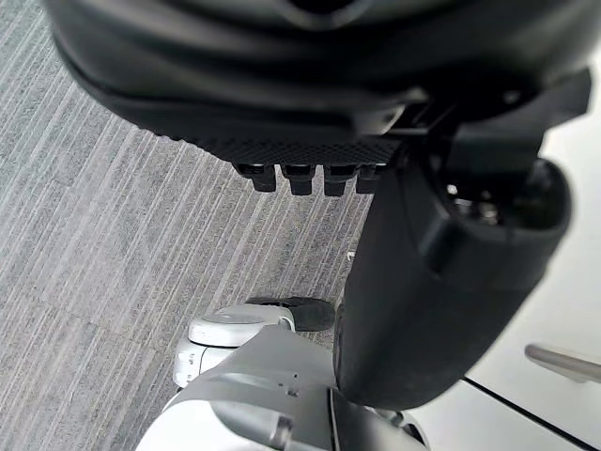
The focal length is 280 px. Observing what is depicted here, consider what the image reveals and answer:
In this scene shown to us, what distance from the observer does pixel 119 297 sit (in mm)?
578

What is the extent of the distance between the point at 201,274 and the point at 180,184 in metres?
0.201

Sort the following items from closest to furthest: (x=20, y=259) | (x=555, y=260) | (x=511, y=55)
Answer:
(x=511, y=55), (x=555, y=260), (x=20, y=259)

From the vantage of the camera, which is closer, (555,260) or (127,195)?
(555,260)

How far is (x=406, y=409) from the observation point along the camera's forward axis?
7.3cm

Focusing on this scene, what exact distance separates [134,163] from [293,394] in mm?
683

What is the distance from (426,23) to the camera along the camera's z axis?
0.118 feet

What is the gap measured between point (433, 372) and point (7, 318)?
0.849 meters

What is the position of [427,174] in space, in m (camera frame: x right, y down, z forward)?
(0.018, -0.011, 0.046)

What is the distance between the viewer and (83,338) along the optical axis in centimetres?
57.0

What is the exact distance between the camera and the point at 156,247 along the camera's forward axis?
591 mm

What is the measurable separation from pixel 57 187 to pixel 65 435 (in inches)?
20.22

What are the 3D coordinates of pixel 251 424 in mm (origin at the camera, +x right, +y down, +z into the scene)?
(-15, 43, 64)

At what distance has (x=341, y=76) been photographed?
4.1 cm

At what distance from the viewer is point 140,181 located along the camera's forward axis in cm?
60.0

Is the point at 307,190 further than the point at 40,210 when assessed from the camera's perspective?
No

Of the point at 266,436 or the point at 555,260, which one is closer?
the point at 266,436

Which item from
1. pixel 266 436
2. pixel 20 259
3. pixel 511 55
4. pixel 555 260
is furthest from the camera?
pixel 20 259

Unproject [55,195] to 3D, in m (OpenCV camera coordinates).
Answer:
(-0.549, -0.091, 0.585)

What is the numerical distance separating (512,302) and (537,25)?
3.9 cm

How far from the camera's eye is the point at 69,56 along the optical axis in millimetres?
43

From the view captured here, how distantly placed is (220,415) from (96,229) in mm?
682

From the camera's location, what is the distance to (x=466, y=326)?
1.91 inches
